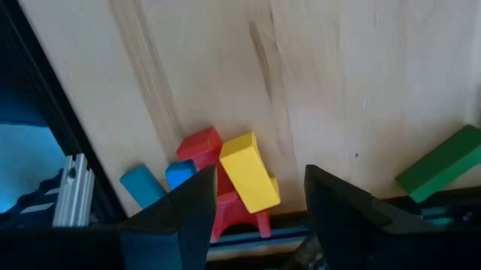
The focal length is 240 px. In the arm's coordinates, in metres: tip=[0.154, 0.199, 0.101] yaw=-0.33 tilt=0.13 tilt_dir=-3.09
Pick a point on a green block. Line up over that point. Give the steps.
Green block: pixel (444, 162)
Going straight down, the gripper lands at: (267, 107)
Offset right in the picture ≈ 0.145 m
Offset up in the picture ≈ -0.039 m
Picture right, in the arm's axes = (cos(yaw), sin(yaw)) = (cos(-0.33), sin(-0.33)) = (0.946, -0.324)
Picture up, in the arm's axes = (-sin(yaw), cos(yaw)) = (0.324, 0.946)
Move = offset right · picture right + offset up · picture up = 0.145 · (0.946, -0.324) + (-0.039) · (0.324, 0.946) = (0.125, -0.084) m
Target = tip + move = (0.154, 0.199) + (0.125, -0.084) = (0.279, 0.115) m
Length of the move = √(0.125² + (-0.084)²) = 0.151 m
Lined up before moving (within 0.02 m)? 0.151 ≥ 0.02, so no
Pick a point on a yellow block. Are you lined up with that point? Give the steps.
Yellow block: pixel (249, 172)
Going straight down, the gripper lands at: (267, 107)
Offset right in the picture ≈ -0.011 m
Offset up in the picture ≈ -0.045 m
Picture right, in the arm's axes = (cos(yaw), sin(yaw)) = (cos(-0.33), sin(-0.33)) = (0.946, -0.324)
Picture up, in the arm's axes = (-sin(yaw), cos(yaw)) = (0.324, 0.946)
Move = offset right · picture right + offset up · picture up = -0.011 · (0.946, -0.324) + (-0.045) · (0.324, 0.946) = (-0.025, -0.039) m
Target = tip + move = (0.154, 0.199) + (-0.025, -0.039) = (0.129, 0.160) m
Length of the move = √((-0.025)² + (-0.039)²) = 0.046 m
Lined up (within 0.02 m)? 0.046 ≥ 0.02, so no
